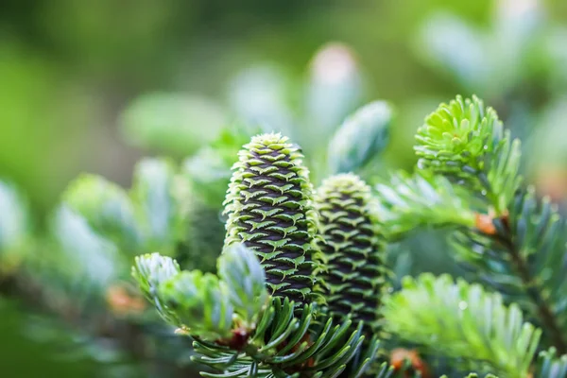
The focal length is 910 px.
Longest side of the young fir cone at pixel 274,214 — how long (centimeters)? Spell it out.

five centimetres

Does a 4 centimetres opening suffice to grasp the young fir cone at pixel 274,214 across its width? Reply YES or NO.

YES

